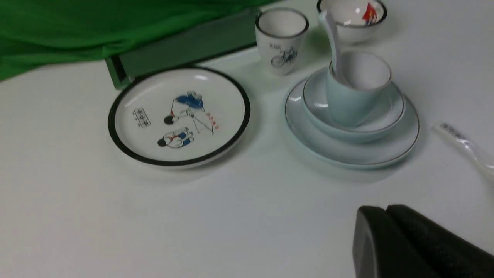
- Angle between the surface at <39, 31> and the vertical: 3°
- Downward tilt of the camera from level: 49°
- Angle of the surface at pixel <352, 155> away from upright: 88°
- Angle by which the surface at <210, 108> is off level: 2°
